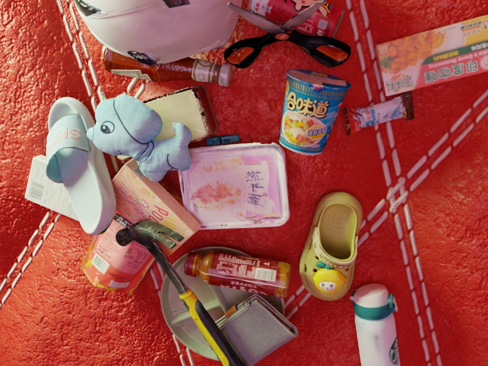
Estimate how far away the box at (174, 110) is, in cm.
76.4
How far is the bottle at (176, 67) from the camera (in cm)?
74.5
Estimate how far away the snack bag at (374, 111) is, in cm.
72.0
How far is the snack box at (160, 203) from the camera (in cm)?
77.7
